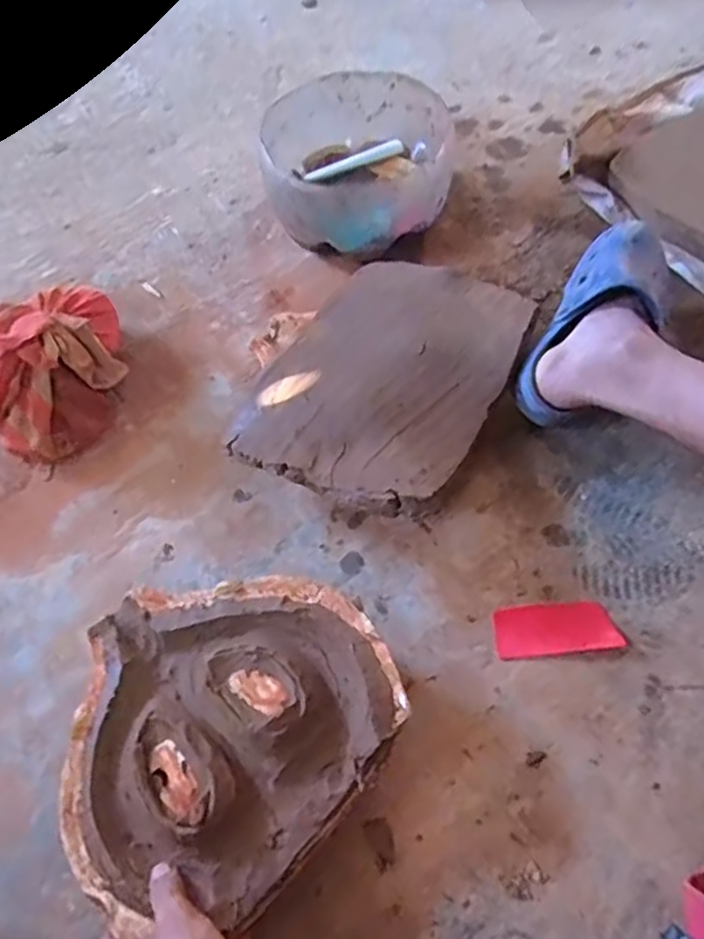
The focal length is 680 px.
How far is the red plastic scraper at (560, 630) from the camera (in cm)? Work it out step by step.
Endpoints: (494, 642), (620, 630)
Physical span ≈ 11.5 cm
Span in pixels = √((620 - 494)² + (642 - 630)²) = 127 px
Distance = focal length · physical span / span in pixels = 680 · 11.5 / 127 = 61.6 cm
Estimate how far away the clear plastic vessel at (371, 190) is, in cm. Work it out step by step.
Endpoints: (260, 164), (453, 164)
Physical span ≈ 25.1 cm
Span in pixels = 453 - 260 = 193 px
Distance = focal length · physical span / span in pixels = 680 · 25.1 / 193 = 88.4 cm
